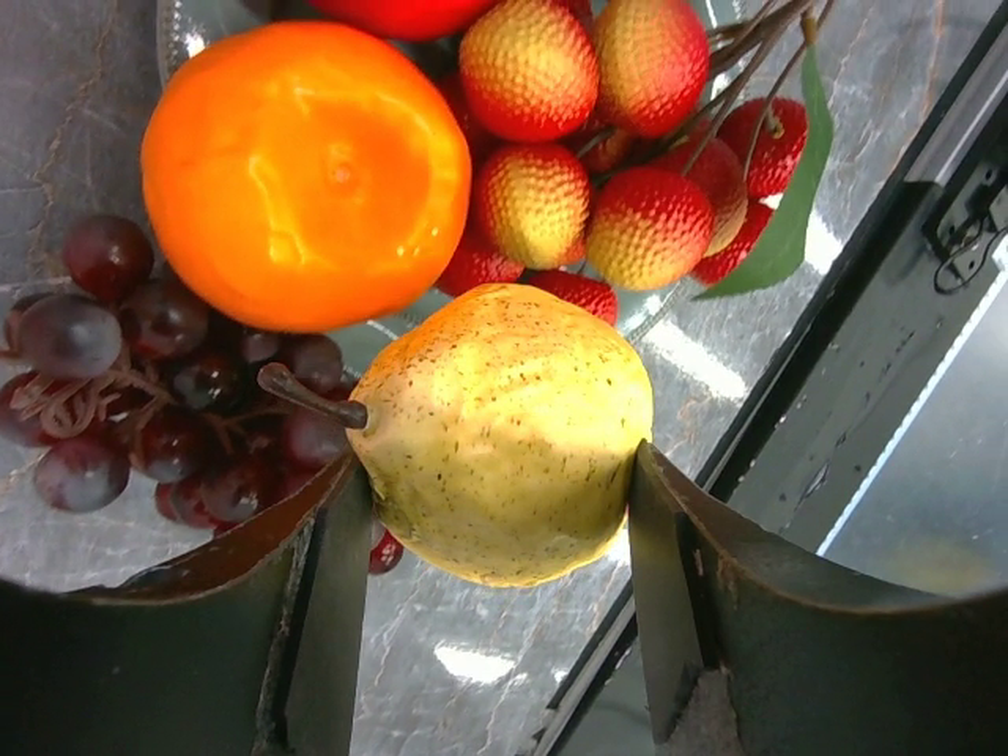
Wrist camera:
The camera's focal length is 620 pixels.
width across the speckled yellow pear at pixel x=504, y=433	6 centimeters.
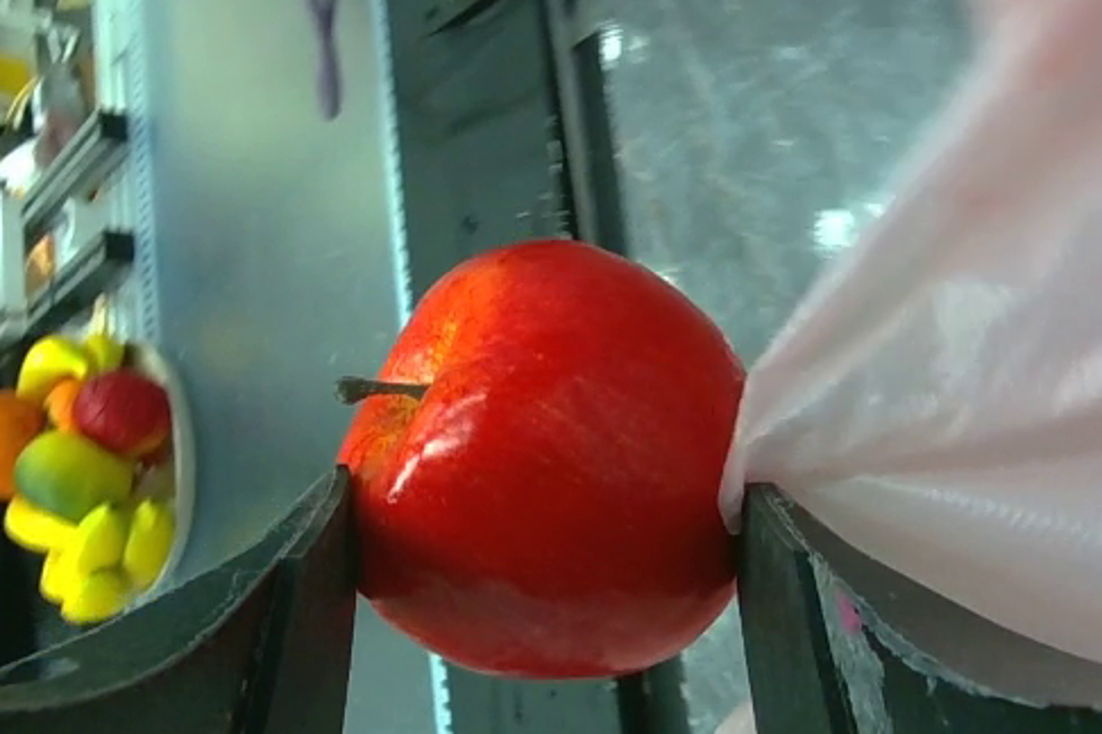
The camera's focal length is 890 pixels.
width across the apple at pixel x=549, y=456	6 centimeters.
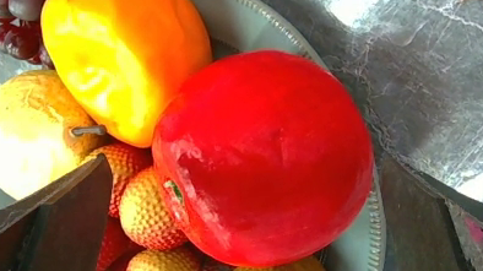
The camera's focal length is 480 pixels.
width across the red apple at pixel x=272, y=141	7 centimeters.
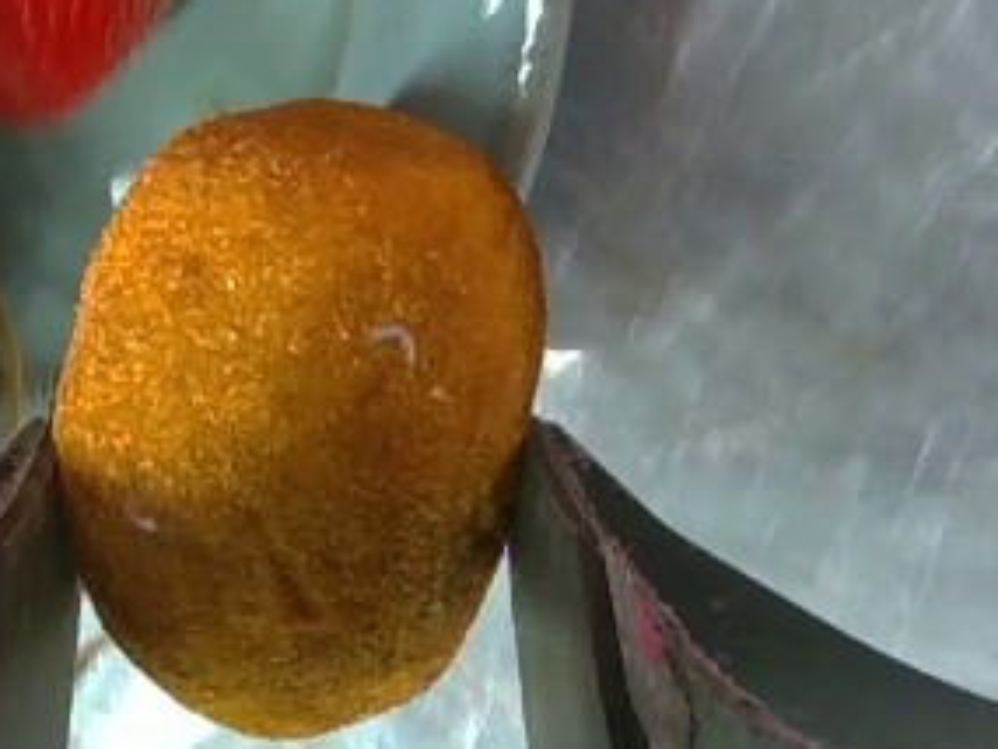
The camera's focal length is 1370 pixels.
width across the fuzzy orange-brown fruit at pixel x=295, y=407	4 centimeters.
